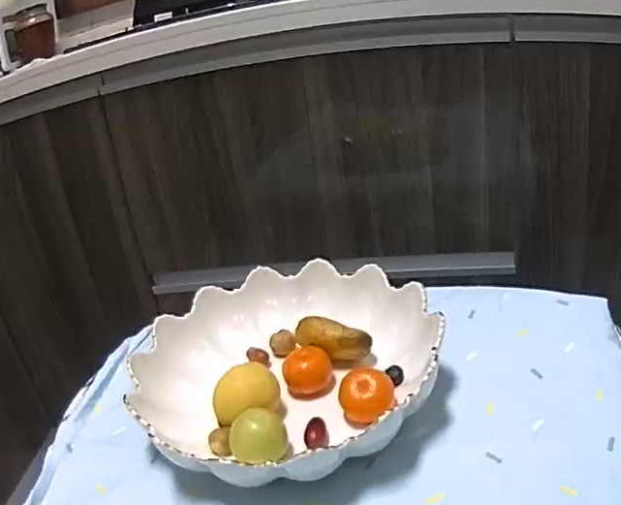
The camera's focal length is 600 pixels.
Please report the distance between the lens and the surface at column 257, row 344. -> About 61.0 centimetres
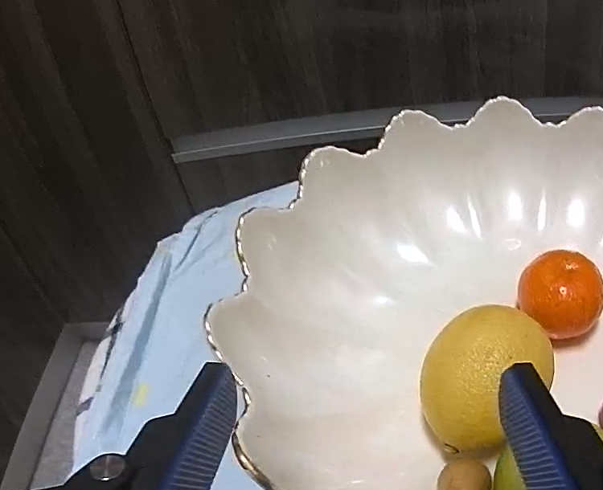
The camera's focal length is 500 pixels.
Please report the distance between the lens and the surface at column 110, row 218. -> About 71.4 centimetres
